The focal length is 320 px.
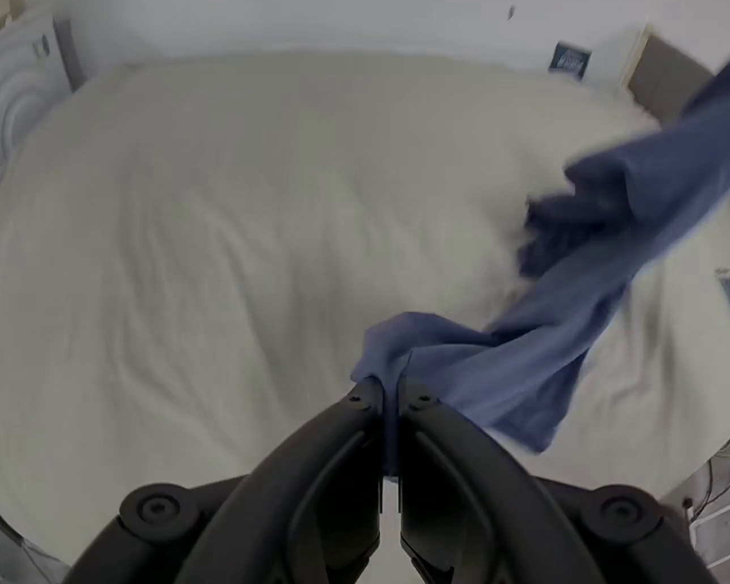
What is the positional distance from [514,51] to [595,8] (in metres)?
0.388

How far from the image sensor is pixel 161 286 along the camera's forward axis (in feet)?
1.184

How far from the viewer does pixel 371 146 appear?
1.792 ft

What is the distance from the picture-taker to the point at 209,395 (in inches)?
12.02

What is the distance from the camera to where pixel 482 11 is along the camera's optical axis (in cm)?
70.9

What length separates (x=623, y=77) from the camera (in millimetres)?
812

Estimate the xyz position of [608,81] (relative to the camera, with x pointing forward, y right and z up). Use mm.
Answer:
(862, 997, 827)

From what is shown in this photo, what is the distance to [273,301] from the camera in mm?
368

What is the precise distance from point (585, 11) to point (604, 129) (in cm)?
48.0

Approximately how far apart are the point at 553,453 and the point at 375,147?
546mm

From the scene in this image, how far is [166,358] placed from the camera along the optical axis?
1.043 feet

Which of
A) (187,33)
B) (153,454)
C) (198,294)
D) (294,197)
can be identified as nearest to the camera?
(153,454)

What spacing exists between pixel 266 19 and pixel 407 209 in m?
0.847

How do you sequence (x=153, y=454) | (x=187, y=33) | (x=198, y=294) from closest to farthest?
(x=153, y=454), (x=198, y=294), (x=187, y=33)

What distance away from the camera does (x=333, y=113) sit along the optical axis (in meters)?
0.609

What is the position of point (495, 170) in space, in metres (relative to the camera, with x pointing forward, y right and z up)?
(0.544, 0.245, 0.225)

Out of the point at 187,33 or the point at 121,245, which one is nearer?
the point at 121,245

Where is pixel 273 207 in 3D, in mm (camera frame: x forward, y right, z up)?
(446, -134, 120)

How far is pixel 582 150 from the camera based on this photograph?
0.638 m

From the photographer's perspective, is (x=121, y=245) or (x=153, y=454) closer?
(x=153, y=454)

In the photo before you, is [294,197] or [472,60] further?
[472,60]

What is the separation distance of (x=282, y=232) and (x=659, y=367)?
23.29 inches

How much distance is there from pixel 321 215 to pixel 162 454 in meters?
0.362
